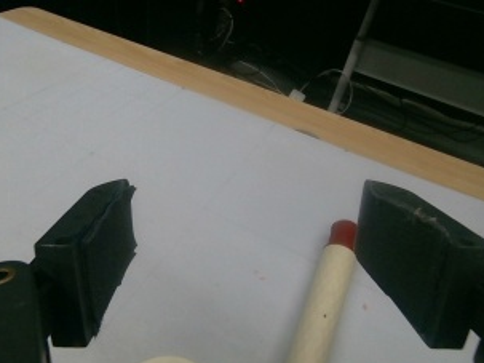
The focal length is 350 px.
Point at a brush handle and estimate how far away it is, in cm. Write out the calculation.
Position in the image: (310, 351)
Endpoints: (308, 299), (340, 310)
Size in pixels = sqrt((340 - 308)**2 + (310 - 299)**2) = 34 px
Physical size ~ 2.1 cm
Depth = focal length * physical size / size in pixels = 350 * 2.1 / 34 = 21.6 cm
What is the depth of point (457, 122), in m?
1.55
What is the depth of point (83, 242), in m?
0.07
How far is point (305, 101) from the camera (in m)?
1.60
